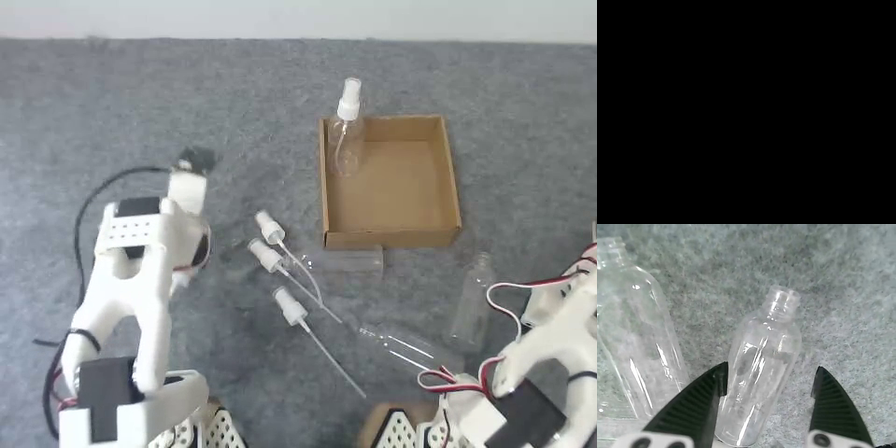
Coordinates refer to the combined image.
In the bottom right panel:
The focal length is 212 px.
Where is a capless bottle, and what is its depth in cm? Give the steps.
Location: (760, 364)
Endpoints: (729, 354), (786, 378)
Size in the image = sqrt((786 - 729)^2 + (378 - 354)^2) = 62 px
True size ≈ 5.1 cm
Depth = focal length * true size / size in the image = 212 * 5.1 / 62 = 17.4 cm
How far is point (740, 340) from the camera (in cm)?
15.7
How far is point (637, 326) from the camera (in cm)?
15.7
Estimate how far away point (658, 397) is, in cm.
18.9
